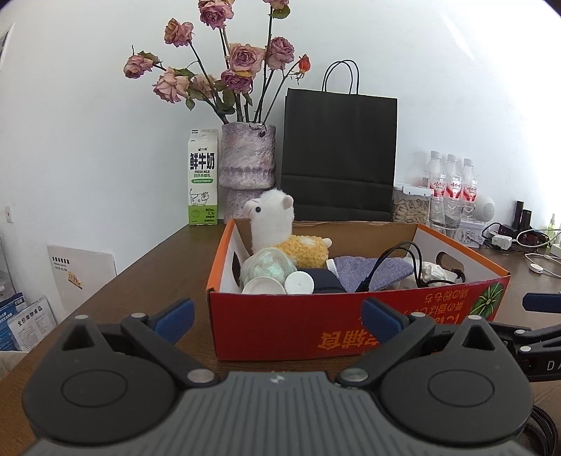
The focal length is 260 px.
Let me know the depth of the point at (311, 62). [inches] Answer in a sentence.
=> Seen from the camera, the point at (311, 62) lies at a depth of 22.5 inches.
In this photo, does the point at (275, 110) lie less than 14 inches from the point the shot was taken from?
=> No
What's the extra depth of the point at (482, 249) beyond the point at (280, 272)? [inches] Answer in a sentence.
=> The depth of the point at (482, 249) exceeds that of the point at (280, 272) by 10.5 inches.
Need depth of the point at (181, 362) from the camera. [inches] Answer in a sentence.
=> The point at (181, 362) has a depth from the camera of 2.5 inches.
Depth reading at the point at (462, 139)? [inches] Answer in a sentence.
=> Along the camera's viewing axis, the point at (462, 139) is 23.2 inches out.
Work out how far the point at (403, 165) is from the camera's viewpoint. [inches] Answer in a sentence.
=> The range from the camera to the point at (403, 165) is 24.9 inches.
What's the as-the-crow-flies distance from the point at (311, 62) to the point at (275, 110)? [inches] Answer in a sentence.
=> distance from the point at (311, 62) to the point at (275, 110) is roughly 6.6 inches
